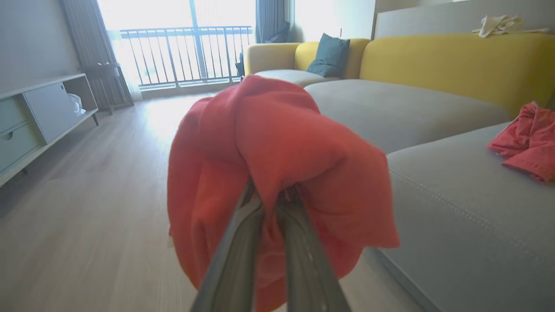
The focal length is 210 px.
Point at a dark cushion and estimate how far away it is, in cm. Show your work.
Position in the image: (328, 65)
Endpoints: (323, 76), (336, 38)
Apparent size = √((336 − 323)² + (76 − 38)²) = 40 px
Actual size ≈ 34.7 cm
Distance = focal length × actual size ÷ apparent size = 210 × 34.7 ÷ 40 = 182.2 cm
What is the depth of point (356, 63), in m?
1.730
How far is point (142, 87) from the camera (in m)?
3.071
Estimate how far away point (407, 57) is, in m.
1.323
